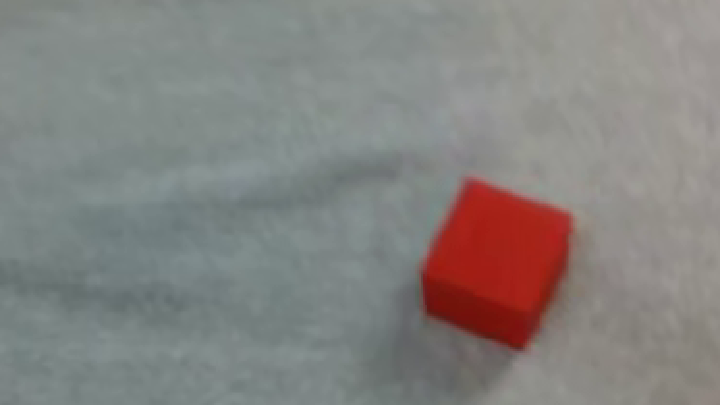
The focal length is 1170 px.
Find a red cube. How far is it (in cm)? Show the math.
Pixel: (497, 259)
Edges: (468, 328), (522, 196)
Size in pixels = √((522 - 468)² + (328 - 196)²) = 143 px
Physical size ≈ 5.0 cm
Depth = focal length × physical size / size in pixels = 1170 × 5.0 / 143 = 40.9 cm
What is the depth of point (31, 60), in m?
0.50
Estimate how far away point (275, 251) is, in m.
0.45
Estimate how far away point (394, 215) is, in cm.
44.5
